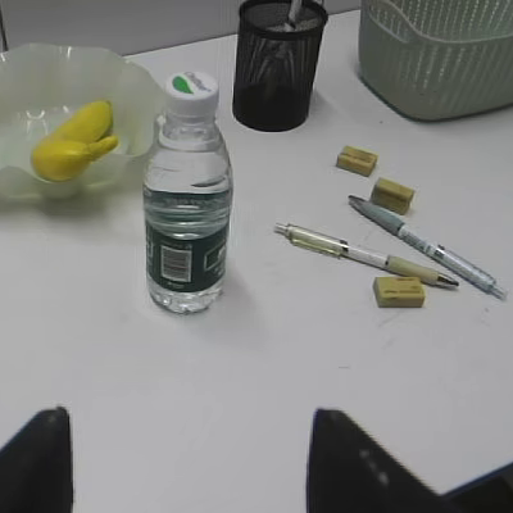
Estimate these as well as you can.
Operator: If the end effector travels 20 cm straight along where it's pointed, does it stop short of the yellow eraser near (393, 291)? Return a boolean.
Robot: true
Operator: Exercise: find the lateral displacement from the fingertips to the banana near (59, 159). Roughly is fine.
Robot: left by 9 cm
Operator: left or right of the gripper, the yellow eraser near (393, 291)?
Robot: right
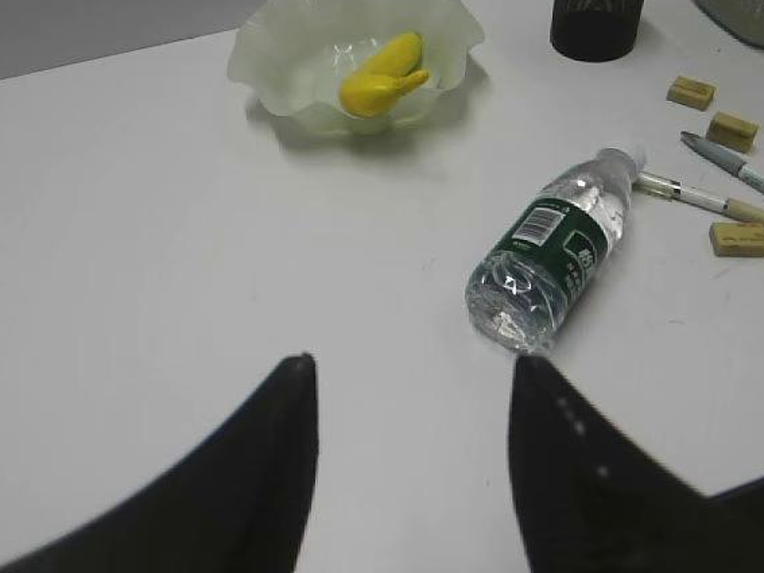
Operator: If the end effector travels 21 cm straight along where it's pointed, does it stop short of the banana near (367, 95)? Return a boolean.
Robot: true
Operator: Exercise: find the lateral displacement from the fingertips to the yellow eraser near (733, 239). Roughly is fine.
Robot: right by 22 cm
Operator: left or right of the gripper, the banana near (367, 95)?
Robot: left
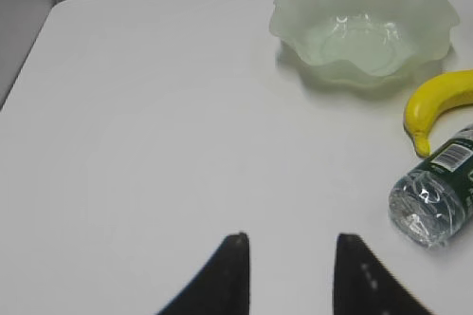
Operator: If the end effector travels 70 cm straight along where it's pointed, does it stop short of the banana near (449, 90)? Return a boolean.
Robot: false
Operator: Exercise: find the lateral displacement from the fingertips to the banana. Roughly is fine.
Robot: right by 17 cm
